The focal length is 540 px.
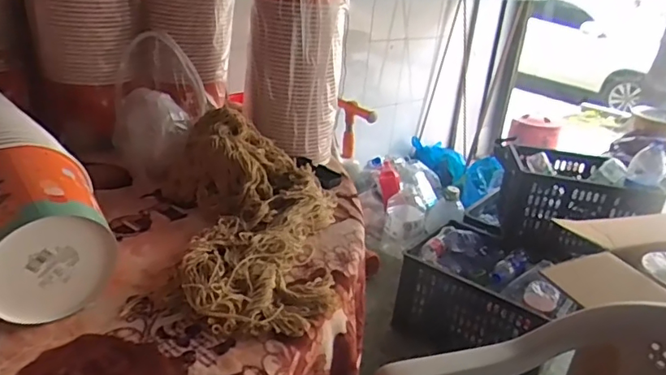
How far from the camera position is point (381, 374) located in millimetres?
788

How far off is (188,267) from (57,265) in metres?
0.14

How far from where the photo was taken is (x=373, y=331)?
1.89m

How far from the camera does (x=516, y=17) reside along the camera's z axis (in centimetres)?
251.3

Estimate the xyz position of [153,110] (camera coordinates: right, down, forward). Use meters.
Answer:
(-0.280, -0.119, 0.836)

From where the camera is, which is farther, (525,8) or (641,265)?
(525,8)

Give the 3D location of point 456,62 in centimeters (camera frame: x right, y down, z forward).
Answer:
(62.0, -62.4, 268.8)

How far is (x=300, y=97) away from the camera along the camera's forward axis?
940 mm

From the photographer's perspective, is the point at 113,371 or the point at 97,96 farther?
the point at 97,96

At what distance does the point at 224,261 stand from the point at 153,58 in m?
0.47

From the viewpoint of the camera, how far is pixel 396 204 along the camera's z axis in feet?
7.01

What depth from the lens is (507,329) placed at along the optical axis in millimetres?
1563

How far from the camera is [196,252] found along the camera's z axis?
2.131ft

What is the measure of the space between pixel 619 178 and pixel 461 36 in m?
1.18

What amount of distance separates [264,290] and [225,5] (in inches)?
22.92

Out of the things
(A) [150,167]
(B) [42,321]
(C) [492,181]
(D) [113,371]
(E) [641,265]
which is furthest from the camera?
(C) [492,181]

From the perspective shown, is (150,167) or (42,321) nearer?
(42,321)

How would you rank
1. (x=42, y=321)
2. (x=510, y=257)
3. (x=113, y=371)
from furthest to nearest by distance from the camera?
(x=510, y=257)
(x=42, y=321)
(x=113, y=371)

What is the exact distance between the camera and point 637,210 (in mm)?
1759

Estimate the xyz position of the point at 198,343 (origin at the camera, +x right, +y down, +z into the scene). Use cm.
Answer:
(-14.0, 16.3, 56.1)

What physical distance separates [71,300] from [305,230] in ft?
1.02

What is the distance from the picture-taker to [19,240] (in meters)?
0.52

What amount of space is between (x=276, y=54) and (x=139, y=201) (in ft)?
1.08
